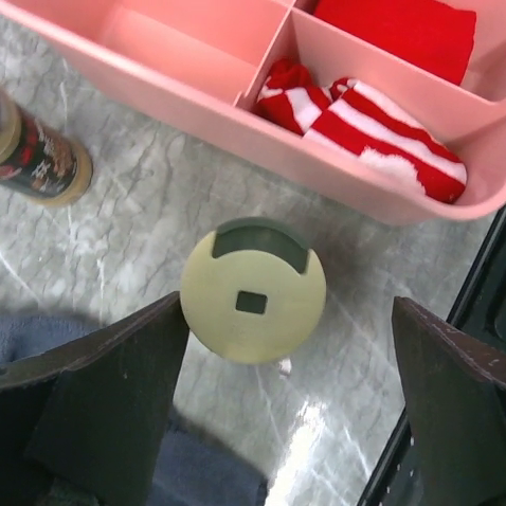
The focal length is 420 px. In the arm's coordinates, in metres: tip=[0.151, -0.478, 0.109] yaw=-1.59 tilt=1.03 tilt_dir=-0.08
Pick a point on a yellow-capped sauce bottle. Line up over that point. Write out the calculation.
Yellow-capped sauce bottle: at (18, 154)
Spot straight below the gripper: (291, 303)
Offset right in the picture ≈ -0.114 m
Offset up in the picture ≈ 0.061 m
Picture right, in the arm's axes = (cos(yaw), sin(yaw)) = (cos(-1.59), sin(-1.59)) = (-0.019, -1.000)
Picture up, in the arm's axes = (-sin(yaw), cos(yaw)) = (1.000, -0.019)
Move = offset right × picture right + offset up × picture up = -0.114 × (-0.019, -1.000) + 0.061 × (1.000, -0.019) = (0.063, 0.113) m
New position = tip + move = (0.151, -0.478) + (0.063, 0.113) = (0.214, -0.365) m
Distance to move = √(0.063² + 0.113²) = 0.129 m
Lined up already (within 0.02 m)? 0.129 ≥ 0.02, so no
